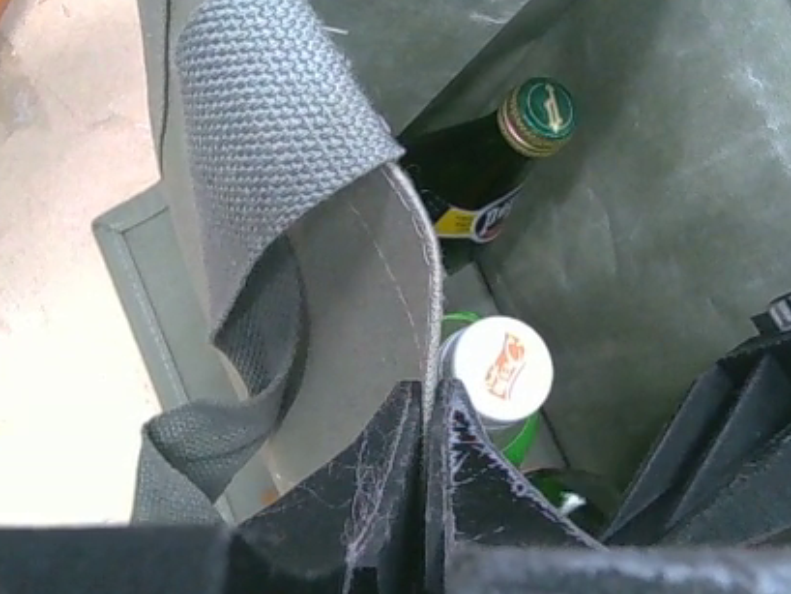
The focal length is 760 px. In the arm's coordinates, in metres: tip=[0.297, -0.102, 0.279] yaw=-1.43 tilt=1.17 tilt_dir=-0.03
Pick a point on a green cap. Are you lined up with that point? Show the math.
Green cap: pixel (536, 111)
Where the gripper would land if lowered vertically: (253, 466)
Error right in the image ≈ 0.067 m
Error up in the image ≈ 0.120 m
Image right, in the arm's axes = (cos(yaw), sin(yaw)) = (cos(-1.43), sin(-1.43)) = (0.140, -0.990)
Image up, in the arm's axes = (-sin(yaw), cos(yaw)) = (0.990, 0.140)
Move = error right * image right + error up * image up = 0.067 * (0.140, -0.990) + 0.120 * (0.990, 0.140) = (0.128, -0.050) m
New position = tip + move = (0.297, -0.102) + (0.128, -0.050) = (0.425, -0.152) m
Length of the move = sqrt(0.128^2 + (-0.050)^2) = 0.137 m
Lined up (within 0.02 m)? 0.137 >= 0.02, so no
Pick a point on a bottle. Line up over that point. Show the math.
Bottle: pixel (498, 356)
Where the gripper would land if lowered vertically: (253, 466)
Error right in the image ≈ 0.037 m
Error up in the image ≈ 0.020 m
Image right, in the arm's axes = (cos(yaw), sin(yaw)) = (cos(-1.43), sin(-1.43)) = (0.140, -0.990)
Image up, in the arm's axes = (-sin(yaw), cos(yaw)) = (0.990, 0.140)
Move = error right * image right + error up * image up = 0.037 * (0.140, -0.990) + 0.020 * (0.990, 0.140) = (0.025, -0.034) m
New position = tip + move = (0.297, -0.102) + (0.025, -0.034) = (0.322, -0.136) m
Length of the move = sqrt(0.025^2 + (-0.034)^2) = 0.042 m
Already lined up (within 0.02 m)? 0.042 >= 0.02, so no
